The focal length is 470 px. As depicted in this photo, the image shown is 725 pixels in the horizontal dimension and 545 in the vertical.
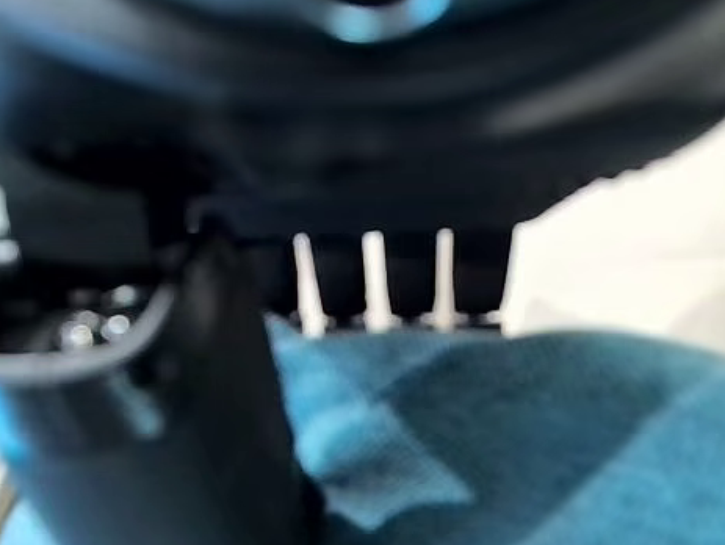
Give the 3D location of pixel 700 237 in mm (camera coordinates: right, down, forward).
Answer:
(242, -25, 326)

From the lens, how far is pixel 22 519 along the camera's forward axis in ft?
0.330

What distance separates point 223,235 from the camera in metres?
0.064

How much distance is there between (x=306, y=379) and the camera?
10.3 cm

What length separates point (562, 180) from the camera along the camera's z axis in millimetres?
63

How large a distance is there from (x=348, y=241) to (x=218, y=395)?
0.057m

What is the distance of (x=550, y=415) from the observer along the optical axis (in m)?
0.084

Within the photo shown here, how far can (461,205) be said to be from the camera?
0.071m

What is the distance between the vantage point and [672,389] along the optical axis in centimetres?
8.0

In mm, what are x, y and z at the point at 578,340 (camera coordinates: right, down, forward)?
(44, 14, 91)

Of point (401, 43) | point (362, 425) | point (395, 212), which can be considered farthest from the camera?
point (362, 425)

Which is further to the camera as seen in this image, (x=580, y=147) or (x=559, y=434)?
(x=559, y=434)

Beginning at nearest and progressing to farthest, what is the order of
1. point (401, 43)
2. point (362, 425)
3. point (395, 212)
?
1. point (401, 43)
2. point (395, 212)
3. point (362, 425)

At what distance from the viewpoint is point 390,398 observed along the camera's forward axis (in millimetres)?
94

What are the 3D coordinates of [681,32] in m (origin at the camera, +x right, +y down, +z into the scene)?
(0.032, -0.024, 0.049)

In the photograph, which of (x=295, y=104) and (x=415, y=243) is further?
(x=415, y=243)

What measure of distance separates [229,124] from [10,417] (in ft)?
0.130

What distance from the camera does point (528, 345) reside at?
0.094 metres

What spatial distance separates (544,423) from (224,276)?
62 mm

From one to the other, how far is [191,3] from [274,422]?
0.052 metres

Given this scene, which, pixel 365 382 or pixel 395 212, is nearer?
pixel 395 212

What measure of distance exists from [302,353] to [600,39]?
0.266 ft
